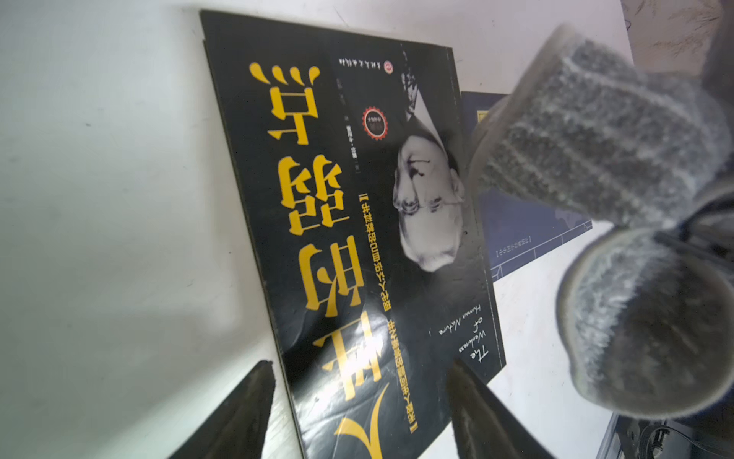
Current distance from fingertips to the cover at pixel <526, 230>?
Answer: 18.9 centimetres.
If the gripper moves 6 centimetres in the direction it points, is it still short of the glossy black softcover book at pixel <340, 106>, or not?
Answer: Yes.
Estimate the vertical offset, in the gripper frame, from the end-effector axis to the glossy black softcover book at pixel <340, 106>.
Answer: Up: 8.0 centimetres.
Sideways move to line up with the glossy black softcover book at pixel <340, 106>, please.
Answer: Left: 1.2 centimetres.
